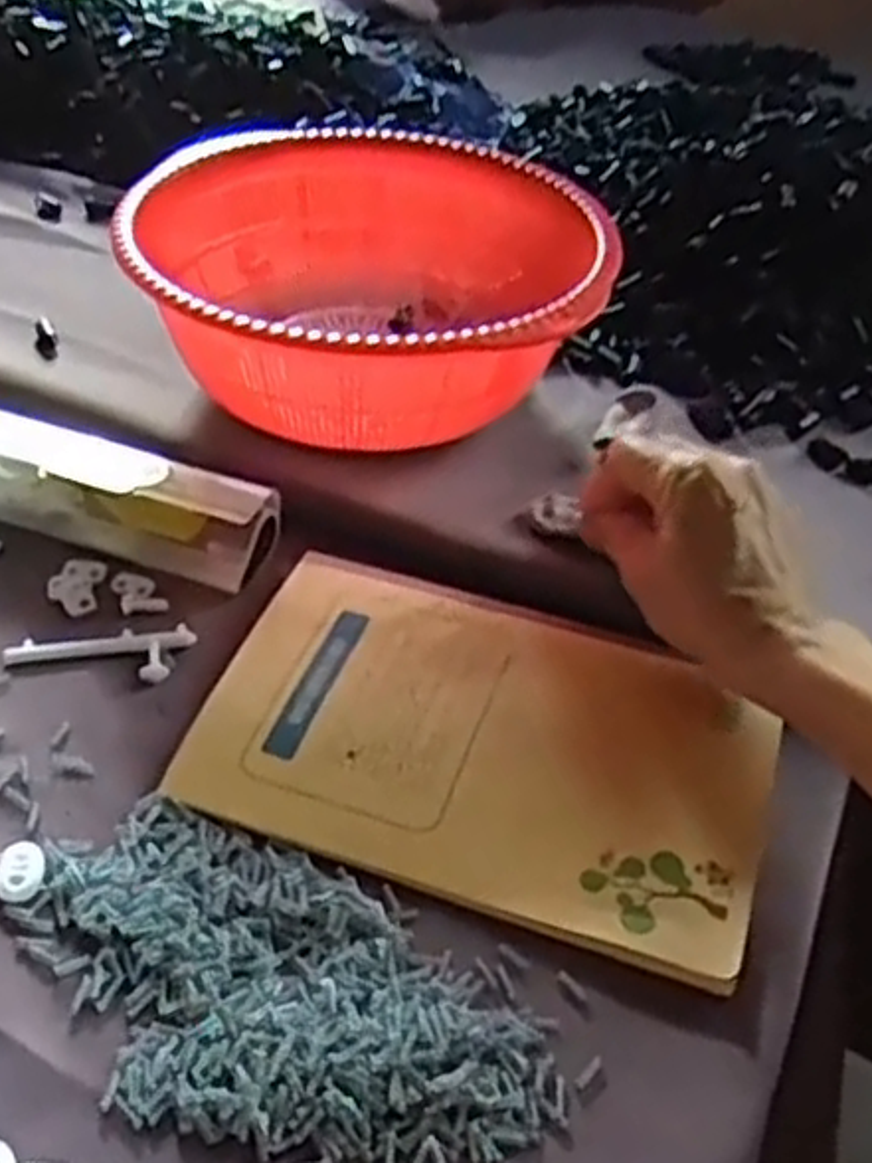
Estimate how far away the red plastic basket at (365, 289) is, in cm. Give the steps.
Edge pixels: (113, 254), (624, 254)
Physical span ~ 25.4 cm
Apparent span = 624 - 113 = 511 px
Focal length ~ 1250 px
Distance = focal length * physical span / apparent span = 1250 * 25.4 / 511 = 62.1 cm
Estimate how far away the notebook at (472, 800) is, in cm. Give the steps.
Edge pixels: (223, 672), (760, 863)
Physical span ~ 21.3 cm
Apparent span = sqrt((760 - 223)**2 + (863 - 672)**2) = 570 px
Distance = focal length * physical span / apparent span = 1250 * 21.3 / 570 = 46.7 cm
